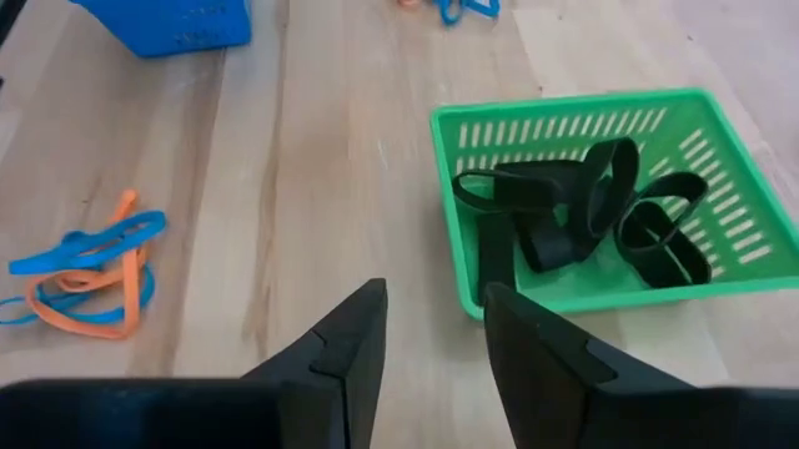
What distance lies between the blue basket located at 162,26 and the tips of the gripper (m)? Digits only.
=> 0.302
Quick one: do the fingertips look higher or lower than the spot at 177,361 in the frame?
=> higher
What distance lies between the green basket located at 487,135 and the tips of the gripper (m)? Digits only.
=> 0.139
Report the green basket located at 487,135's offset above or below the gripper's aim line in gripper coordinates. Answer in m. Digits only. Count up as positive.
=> 0.024
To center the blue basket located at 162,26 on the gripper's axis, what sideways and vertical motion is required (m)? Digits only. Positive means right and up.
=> (-0.183, 0.089)
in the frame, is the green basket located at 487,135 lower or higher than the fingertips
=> higher
